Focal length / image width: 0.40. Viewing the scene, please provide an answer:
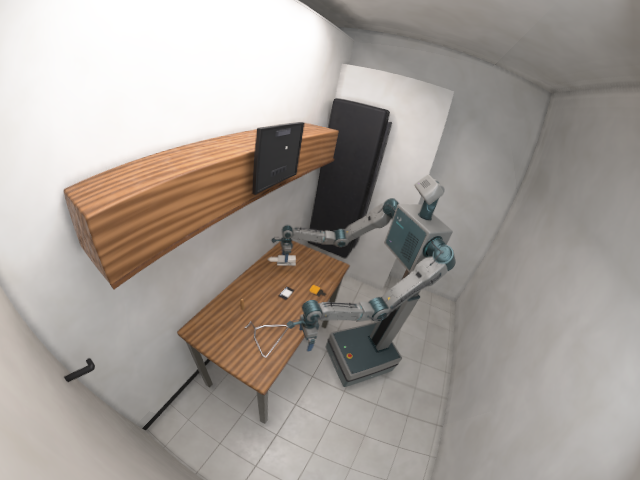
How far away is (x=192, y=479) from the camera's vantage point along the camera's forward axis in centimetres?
82.9

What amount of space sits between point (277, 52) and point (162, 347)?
6.217ft

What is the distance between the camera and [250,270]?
5.644ft

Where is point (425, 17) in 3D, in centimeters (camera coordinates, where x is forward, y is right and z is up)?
(121.6, 76.4, 161.1)

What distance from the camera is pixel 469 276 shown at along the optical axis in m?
2.728

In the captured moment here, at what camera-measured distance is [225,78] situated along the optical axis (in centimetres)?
97.8

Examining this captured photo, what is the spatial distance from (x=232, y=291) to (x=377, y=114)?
5.836 feet

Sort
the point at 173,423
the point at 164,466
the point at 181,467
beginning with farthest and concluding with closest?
the point at 173,423 > the point at 181,467 > the point at 164,466

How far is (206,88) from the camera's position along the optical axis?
0.913 metres

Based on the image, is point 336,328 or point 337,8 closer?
point 337,8

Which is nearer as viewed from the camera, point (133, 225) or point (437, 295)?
point (133, 225)

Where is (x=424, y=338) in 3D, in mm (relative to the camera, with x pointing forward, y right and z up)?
(2421, 1122, -1057)

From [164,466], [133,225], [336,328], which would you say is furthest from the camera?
[336,328]

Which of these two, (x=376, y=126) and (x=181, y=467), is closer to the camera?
(x=181, y=467)

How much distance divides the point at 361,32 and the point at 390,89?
2.790 ft

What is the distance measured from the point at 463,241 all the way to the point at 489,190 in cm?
66.8

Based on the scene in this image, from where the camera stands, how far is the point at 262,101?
4.279 feet

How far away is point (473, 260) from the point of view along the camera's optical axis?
8.600 ft

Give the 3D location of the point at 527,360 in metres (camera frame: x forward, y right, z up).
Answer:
(1.050, 1.263, -0.733)

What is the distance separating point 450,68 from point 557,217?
5.488ft

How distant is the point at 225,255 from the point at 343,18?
7.663 feet

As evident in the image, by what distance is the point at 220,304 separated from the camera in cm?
142.3

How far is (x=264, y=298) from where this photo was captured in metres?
1.537
